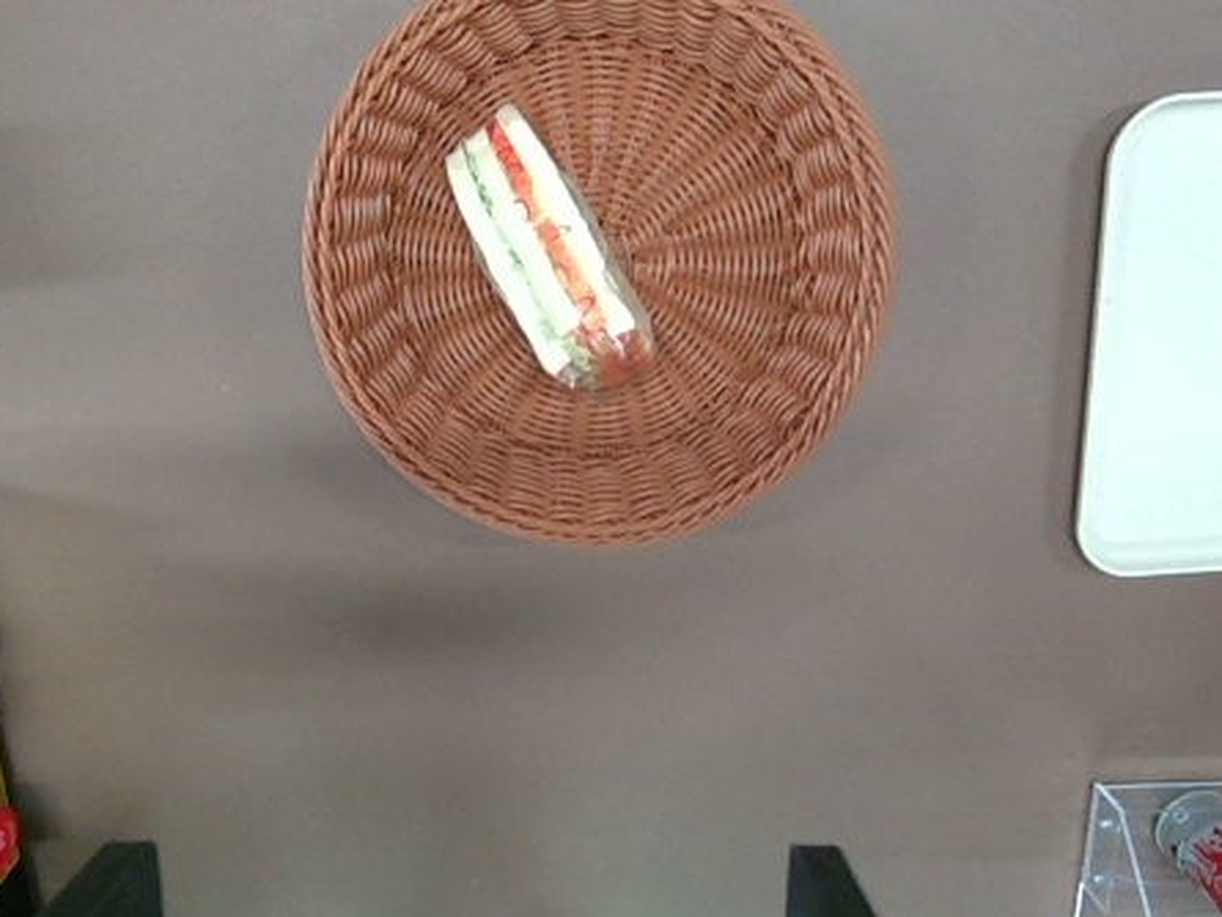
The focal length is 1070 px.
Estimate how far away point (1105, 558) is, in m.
0.625
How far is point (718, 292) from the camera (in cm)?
57.5
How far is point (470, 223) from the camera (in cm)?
51.1
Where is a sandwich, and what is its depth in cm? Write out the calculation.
Pixel: (550, 248)
Endpoints: (492, 280), (593, 224)
Span in pixels = √((593 - 492)² + (280 - 224)²) = 115 px
Actual span ≈ 5.2 cm
Distance from the camera = focal length · actual span / span in pixels = 1070 · 5.2 / 115 = 48.4 cm
